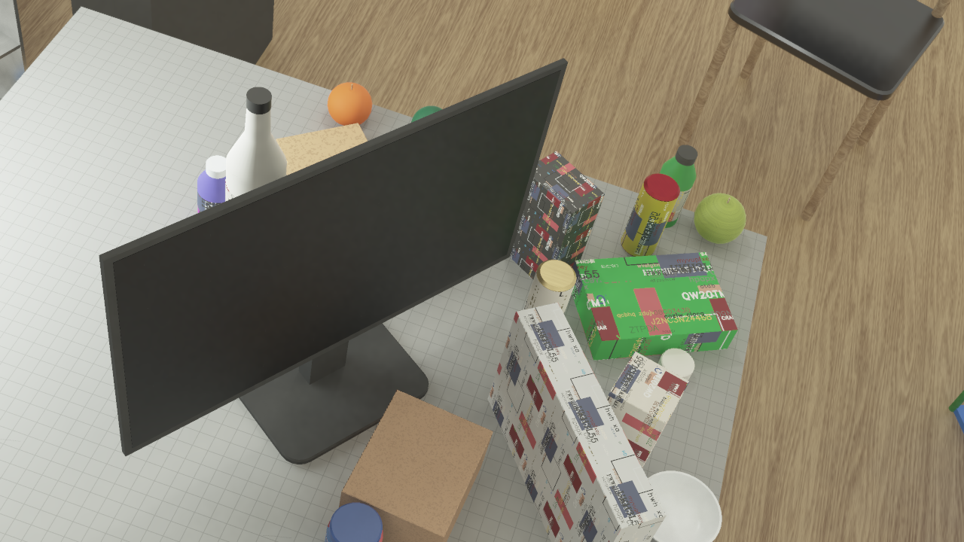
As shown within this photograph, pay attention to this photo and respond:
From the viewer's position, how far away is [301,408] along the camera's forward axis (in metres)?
1.513

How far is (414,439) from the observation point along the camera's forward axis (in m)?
1.420

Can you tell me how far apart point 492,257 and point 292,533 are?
0.441m

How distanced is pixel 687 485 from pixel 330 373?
0.479 meters

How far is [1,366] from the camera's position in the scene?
1488 mm

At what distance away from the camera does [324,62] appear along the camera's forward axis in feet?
10.498

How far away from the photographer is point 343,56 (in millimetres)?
3229

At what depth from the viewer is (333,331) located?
1454 mm

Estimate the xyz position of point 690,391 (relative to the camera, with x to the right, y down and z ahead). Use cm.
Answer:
(28.5, 16.5, 164.5)

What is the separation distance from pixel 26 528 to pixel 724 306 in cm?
94.9

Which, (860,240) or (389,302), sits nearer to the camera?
(389,302)

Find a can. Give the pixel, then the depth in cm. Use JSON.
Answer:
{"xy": [650, 214], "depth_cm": 170.7}

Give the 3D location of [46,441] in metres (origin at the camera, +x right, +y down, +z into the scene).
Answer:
(-0.520, 0.204, 1.436)

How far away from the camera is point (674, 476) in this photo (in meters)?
1.530

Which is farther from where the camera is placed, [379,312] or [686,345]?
[686,345]

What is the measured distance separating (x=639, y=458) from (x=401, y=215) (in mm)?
402

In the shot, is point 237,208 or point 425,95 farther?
point 425,95

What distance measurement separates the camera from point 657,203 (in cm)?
168.8
